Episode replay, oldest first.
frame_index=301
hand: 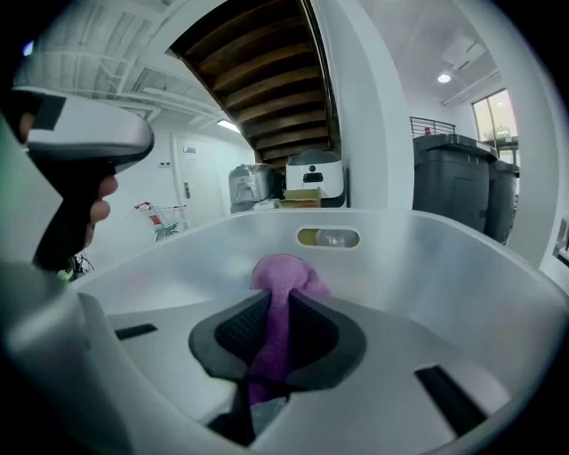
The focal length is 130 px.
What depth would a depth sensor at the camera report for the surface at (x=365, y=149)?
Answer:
approximately 57.5 centimetres
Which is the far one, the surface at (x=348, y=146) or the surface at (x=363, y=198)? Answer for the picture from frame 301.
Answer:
the surface at (x=348, y=146)
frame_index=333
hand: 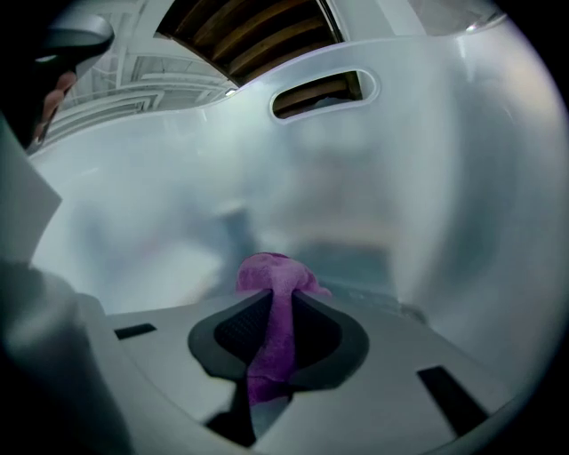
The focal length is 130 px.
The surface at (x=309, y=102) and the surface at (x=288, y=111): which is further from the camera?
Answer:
the surface at (x=288, y=111)
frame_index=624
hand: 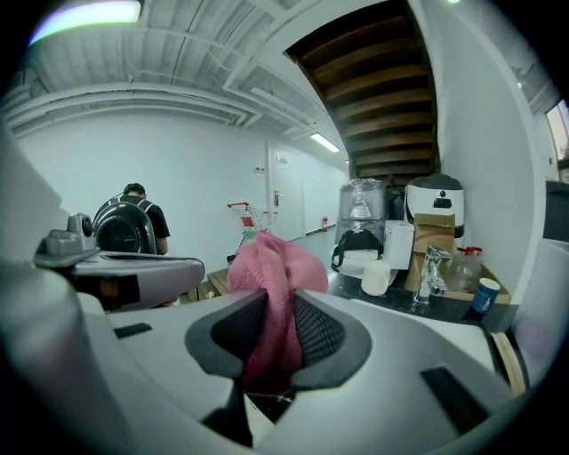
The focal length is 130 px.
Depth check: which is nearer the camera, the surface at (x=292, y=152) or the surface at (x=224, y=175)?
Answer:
the surface at (x=224, y=175)
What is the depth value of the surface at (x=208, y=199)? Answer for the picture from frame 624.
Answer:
approximately 173.5 centimetres
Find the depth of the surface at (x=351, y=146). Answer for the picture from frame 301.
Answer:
approximately 94.6 centimetres
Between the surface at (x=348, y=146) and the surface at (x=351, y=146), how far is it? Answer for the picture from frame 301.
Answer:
approximately 18.9 centimetres
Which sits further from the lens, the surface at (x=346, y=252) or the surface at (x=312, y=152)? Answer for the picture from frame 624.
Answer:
the surface at (x=312, y=152)
